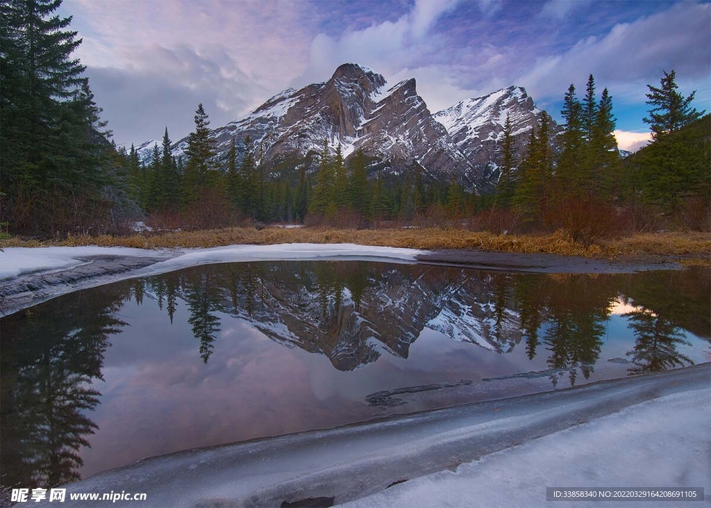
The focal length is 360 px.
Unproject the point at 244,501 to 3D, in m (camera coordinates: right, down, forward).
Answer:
(-0.70, 1.56, 2.27)

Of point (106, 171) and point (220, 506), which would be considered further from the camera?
point (106, 171)

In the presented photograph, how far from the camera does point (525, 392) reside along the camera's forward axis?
3.90 m

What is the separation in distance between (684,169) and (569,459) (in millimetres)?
33266

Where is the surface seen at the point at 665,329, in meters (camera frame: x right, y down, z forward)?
(5.27, 1.27, 6.11)

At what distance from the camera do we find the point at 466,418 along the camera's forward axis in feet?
11.0

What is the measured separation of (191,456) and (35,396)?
2193 millimetres

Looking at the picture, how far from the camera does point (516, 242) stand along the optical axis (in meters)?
17.6

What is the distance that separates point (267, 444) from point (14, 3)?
2497cm

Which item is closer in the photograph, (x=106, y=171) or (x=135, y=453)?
(x=135, y=453)

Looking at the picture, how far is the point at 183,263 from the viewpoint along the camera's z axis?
13.5 meters

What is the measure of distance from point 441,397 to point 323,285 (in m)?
6.38

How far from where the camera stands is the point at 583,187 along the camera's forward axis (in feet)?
91.4

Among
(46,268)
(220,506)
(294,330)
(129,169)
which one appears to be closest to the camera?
(220,506)

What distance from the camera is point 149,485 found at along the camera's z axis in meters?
2.47

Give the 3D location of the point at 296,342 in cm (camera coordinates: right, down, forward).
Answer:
(-93, 140, 566)

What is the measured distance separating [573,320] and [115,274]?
12.0 meters

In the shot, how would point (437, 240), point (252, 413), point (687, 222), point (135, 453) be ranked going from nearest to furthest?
point (135, 453)
point (252, 413)
point (437, 240)
point (687, 222)

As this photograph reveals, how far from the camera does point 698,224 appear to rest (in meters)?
23.0

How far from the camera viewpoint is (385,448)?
113 inches

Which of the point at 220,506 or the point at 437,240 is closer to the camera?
the point at 220,506

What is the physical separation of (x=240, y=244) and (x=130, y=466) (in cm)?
1881

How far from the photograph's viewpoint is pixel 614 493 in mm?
2170
